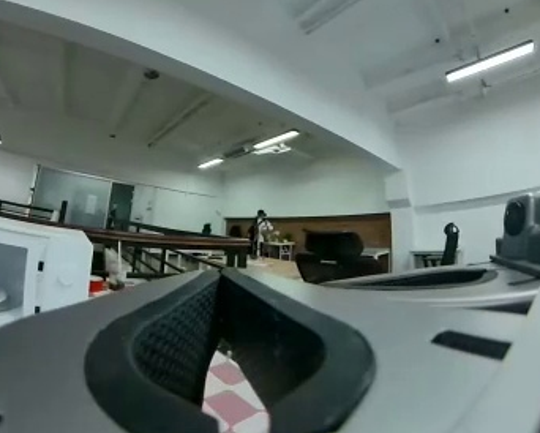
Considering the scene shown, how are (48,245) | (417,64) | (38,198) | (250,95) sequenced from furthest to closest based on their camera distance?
(38,198)
(417,64)
(250,95)
(48,245)

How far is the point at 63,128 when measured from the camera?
4016 millimetres

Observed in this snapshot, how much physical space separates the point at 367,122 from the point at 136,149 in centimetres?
536.7

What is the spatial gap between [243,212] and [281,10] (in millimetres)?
5033

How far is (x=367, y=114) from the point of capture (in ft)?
10.717

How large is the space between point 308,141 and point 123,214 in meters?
5.017

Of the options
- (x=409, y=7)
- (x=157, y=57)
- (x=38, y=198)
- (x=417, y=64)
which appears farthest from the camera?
(x=38, y=198)

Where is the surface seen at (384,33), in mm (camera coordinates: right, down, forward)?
(1609, -2177, 2444)

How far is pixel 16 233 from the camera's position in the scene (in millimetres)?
333

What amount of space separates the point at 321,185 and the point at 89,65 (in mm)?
5191

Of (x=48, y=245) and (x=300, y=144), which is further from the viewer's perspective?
(x=300, y=144)

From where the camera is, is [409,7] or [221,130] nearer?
[409,7]

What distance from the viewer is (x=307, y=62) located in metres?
2.309

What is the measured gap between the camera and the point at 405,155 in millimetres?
4132

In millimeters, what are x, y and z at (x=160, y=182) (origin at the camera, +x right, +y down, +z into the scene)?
(-2891, -815, 5870)

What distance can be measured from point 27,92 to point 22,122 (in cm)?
80.6

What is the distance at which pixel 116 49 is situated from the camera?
1058mm

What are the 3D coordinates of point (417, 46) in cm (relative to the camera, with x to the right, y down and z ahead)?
(218.4, -213.1, 262.4)

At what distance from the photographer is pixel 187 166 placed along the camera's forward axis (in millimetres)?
6001

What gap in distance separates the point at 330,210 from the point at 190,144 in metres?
3.880

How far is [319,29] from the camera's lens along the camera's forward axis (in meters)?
2.366

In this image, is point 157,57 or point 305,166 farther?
point 305,166

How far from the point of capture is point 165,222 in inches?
219.84
